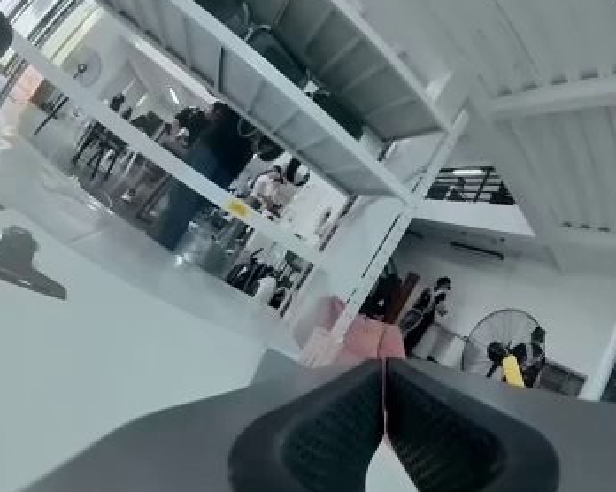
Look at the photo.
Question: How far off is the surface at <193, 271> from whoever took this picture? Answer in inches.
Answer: around 59.6 in

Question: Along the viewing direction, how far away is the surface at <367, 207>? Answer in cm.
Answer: around 156.6 cm

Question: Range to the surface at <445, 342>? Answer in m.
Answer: around 4.589 m

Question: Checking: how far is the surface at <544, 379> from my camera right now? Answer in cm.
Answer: around 289.9 cm

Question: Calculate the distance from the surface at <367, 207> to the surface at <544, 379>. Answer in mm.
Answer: around 4204 mm

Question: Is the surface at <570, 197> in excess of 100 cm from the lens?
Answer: yep

